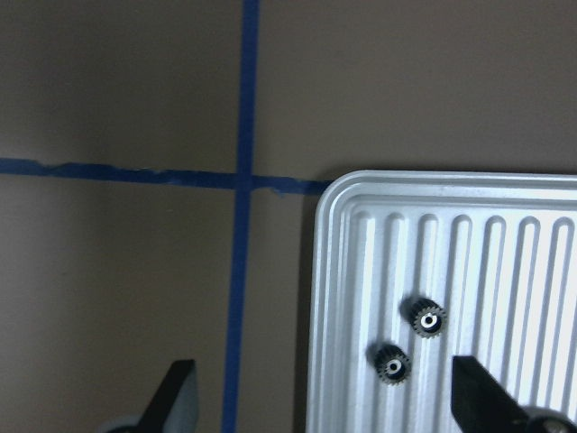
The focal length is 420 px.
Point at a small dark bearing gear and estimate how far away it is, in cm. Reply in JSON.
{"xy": [391, 363], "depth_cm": 26.3}
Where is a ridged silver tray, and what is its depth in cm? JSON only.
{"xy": [481, 244], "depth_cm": 26.0}
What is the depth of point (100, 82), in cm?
26.0
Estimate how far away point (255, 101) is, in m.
0.257
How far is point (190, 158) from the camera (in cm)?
26.3
